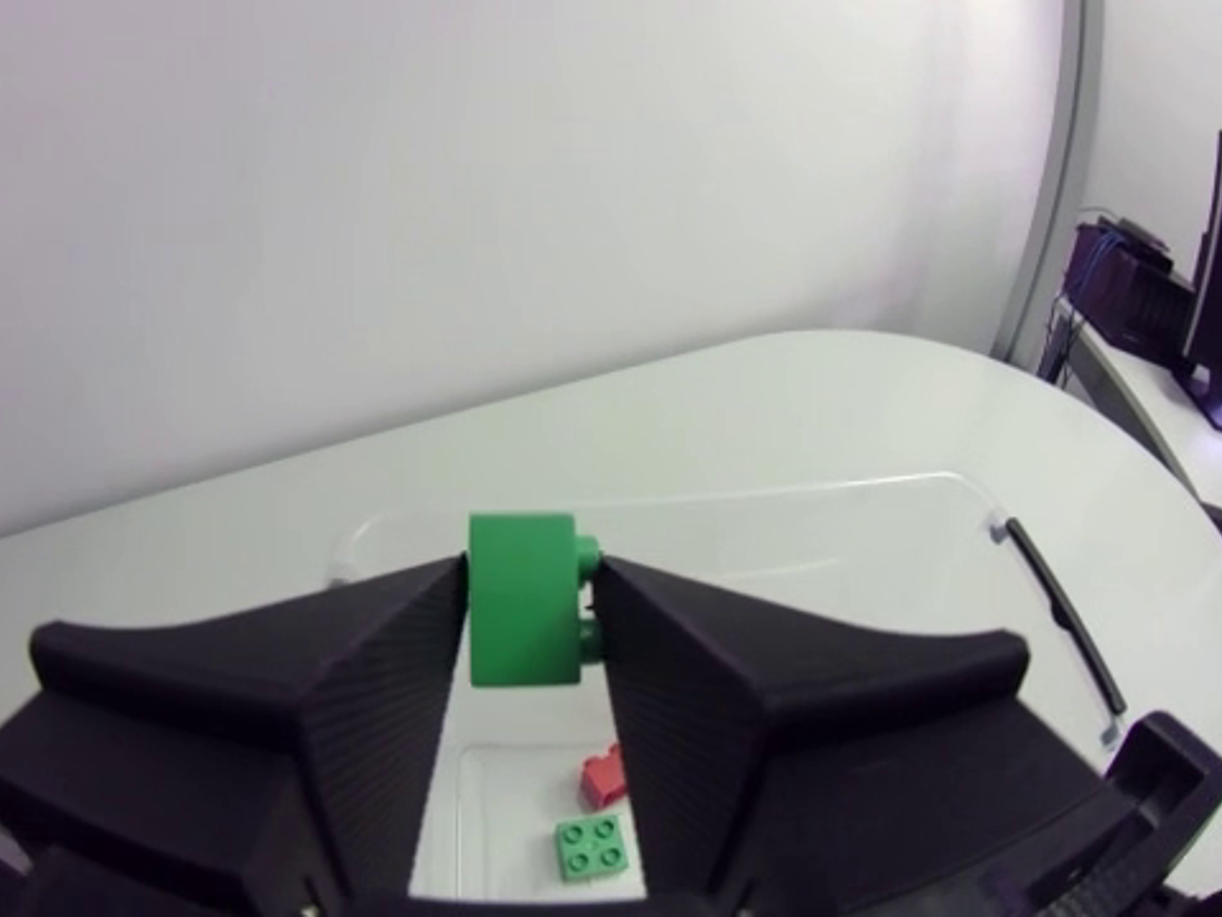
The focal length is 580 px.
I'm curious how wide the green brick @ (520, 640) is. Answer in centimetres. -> 2.0 centimetres.
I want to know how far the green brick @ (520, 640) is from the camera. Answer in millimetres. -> 95 millimetres.
